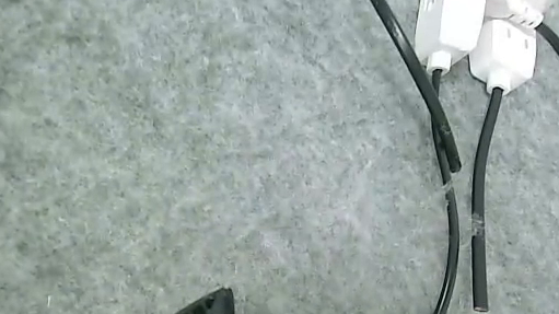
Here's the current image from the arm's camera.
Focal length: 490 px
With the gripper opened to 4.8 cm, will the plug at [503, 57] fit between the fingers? yes
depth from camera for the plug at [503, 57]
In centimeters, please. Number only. 23.3
